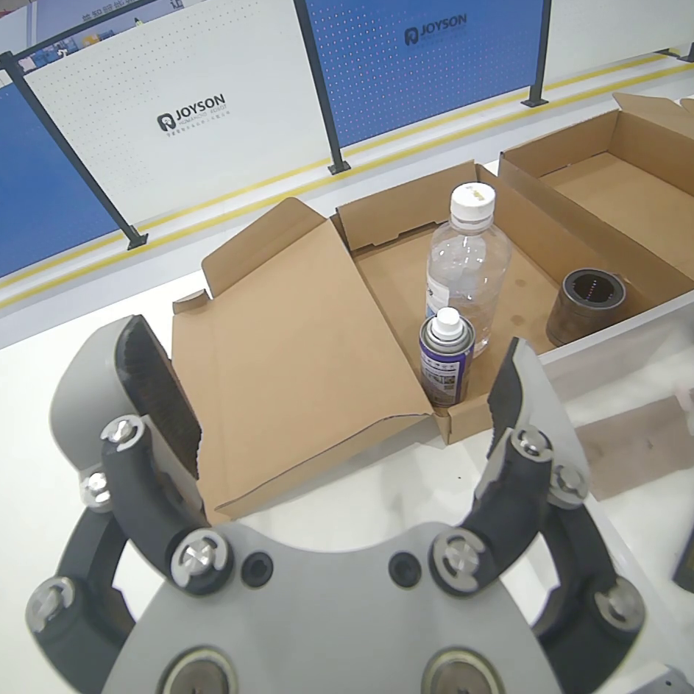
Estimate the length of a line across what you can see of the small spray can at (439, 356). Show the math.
True size ≈ 4.0 cm
Opposite edges: (421, 356), (472, 356)
Apparent size = 472 - 421 = 51 px
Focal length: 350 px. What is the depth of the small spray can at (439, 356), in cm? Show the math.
Depth = focal length · true size / apparent size = 350 · 4.0 / 51 = 27.5 cm
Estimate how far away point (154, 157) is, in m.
2.110
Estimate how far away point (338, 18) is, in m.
1.846
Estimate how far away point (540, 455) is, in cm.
8.2
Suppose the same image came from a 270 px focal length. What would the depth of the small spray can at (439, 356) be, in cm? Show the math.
Depth = focal length · true size / apparent size = 270 · 4.0 / 51 = 21.2 cm
